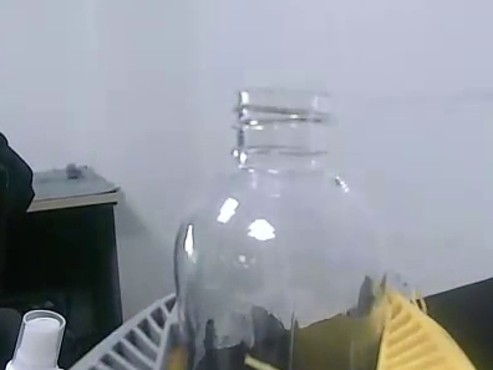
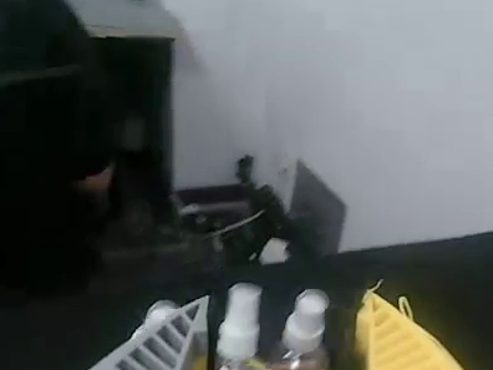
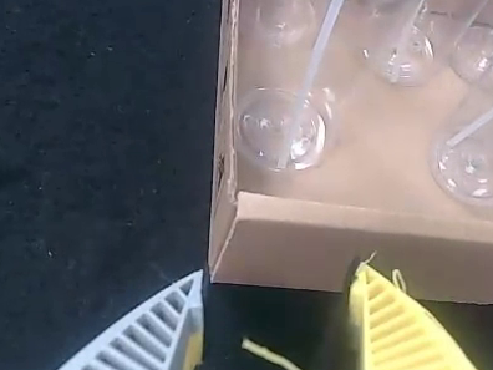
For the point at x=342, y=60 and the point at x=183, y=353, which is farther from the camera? The point at x=342, y=60
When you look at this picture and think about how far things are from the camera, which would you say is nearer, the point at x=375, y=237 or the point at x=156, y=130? The point at x=375, y=237
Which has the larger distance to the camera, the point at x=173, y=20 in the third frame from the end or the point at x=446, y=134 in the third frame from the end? The point at x=173, y=20 in the third frame from the end
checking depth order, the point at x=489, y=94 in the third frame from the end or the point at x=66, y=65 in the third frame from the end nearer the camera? The point at x=489, y=94 in the third frame from the end
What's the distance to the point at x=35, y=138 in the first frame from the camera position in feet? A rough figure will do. ~6ft
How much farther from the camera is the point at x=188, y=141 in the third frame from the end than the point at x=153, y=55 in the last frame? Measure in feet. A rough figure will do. 4ft
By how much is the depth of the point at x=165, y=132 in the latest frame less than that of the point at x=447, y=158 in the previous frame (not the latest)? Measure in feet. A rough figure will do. 3ft
